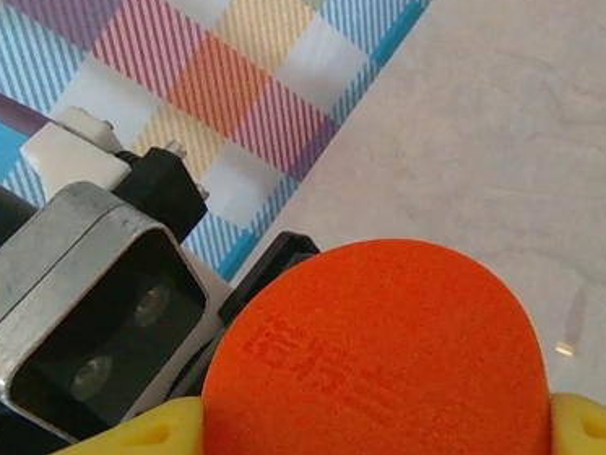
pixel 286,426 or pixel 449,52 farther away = Pixel 449,52
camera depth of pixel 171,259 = 134 mm
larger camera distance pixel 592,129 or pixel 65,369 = Pixel 592,129
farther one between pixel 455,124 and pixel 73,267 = Pixel 455,124
